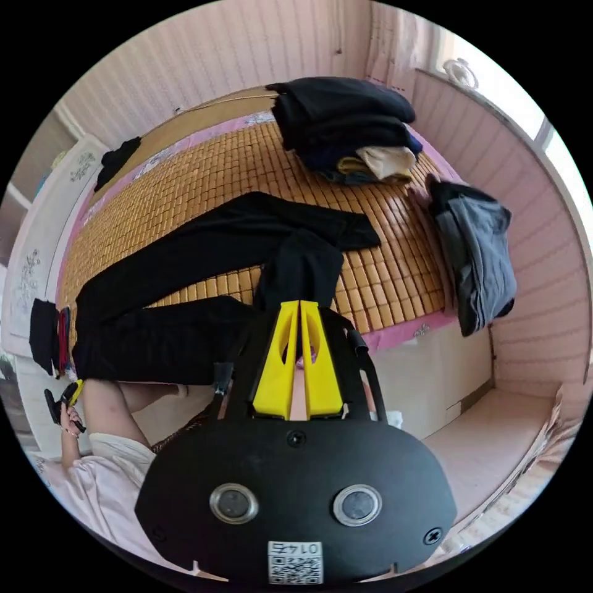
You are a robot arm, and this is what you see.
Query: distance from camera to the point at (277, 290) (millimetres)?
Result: 325 mm.
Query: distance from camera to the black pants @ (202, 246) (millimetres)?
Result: 364 mm.
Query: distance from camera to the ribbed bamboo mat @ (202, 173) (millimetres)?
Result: 439 mm.
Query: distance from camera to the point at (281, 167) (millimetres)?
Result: 419 mm.
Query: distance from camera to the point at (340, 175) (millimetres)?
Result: 354 mm.
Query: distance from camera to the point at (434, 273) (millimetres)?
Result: 322 mm.
